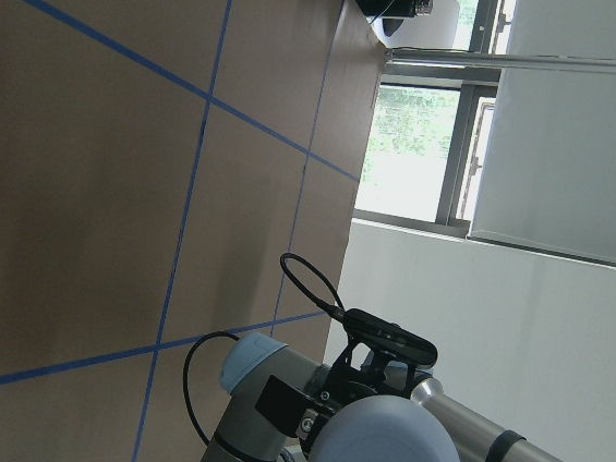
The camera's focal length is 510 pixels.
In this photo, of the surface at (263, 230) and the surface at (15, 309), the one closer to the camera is the surface at (15, 309).
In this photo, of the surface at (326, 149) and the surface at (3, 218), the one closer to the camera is the surface at (3, 218).
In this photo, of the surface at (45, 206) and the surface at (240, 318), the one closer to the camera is the surface at (45, 206).
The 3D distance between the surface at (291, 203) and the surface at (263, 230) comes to 0.117 m.
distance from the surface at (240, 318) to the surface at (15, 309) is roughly 0.489 m
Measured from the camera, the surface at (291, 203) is 1.102 m away.
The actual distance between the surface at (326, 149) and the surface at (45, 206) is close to 0.751 m.
